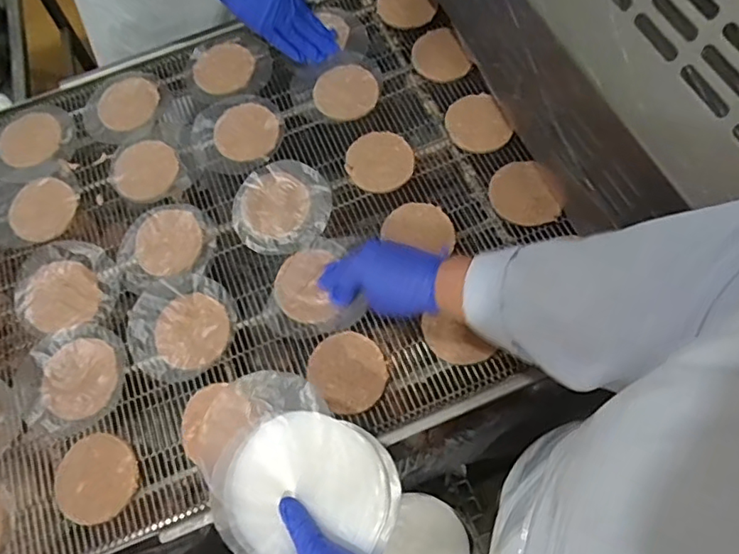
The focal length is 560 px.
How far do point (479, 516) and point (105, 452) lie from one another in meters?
0.517

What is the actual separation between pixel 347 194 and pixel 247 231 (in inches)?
5.11

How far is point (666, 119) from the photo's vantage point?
0.431 meters

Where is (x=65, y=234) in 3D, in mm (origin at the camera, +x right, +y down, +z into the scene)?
(-374, -53, 686)

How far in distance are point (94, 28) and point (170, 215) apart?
455 mm

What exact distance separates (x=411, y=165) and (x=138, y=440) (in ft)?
1.444

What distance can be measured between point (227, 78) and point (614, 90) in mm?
517

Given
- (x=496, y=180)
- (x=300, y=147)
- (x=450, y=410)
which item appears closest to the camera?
(x=450, y=410)

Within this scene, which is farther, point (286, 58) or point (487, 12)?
point (286, 58)

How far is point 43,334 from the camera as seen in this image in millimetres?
639

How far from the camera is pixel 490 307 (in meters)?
0.462

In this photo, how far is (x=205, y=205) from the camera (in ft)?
2.264

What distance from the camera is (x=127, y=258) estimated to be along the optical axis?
2.191ft

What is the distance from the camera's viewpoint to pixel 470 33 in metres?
0.646

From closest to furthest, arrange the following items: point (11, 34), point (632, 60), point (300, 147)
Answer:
point (632, 60) < point (300, 147) < point (11, 34)

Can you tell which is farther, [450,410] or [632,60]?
[450,410]

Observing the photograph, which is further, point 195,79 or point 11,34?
point 11,34

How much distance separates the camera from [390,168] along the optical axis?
2.241 feet

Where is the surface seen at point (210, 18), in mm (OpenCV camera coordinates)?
(-248, -403, 870)

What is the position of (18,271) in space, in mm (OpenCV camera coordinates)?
(-422, -6, 670)

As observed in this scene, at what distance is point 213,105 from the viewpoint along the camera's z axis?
746mm

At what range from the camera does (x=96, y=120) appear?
75.3 cm

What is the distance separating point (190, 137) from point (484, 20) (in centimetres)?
39.3
